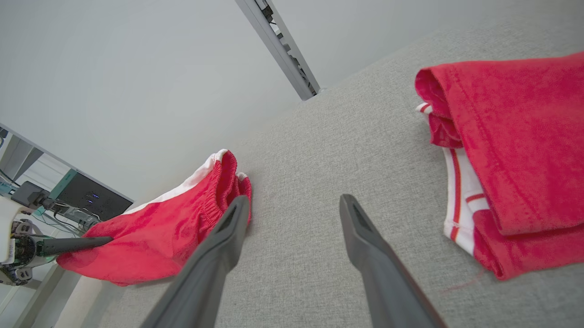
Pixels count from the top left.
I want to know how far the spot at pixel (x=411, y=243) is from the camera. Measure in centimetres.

15 cm

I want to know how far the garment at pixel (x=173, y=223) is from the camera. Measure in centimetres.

28 cm

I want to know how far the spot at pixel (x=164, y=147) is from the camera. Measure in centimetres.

82 cm

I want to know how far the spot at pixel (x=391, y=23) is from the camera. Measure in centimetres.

53 cm

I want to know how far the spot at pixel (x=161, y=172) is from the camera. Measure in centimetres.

91 cm

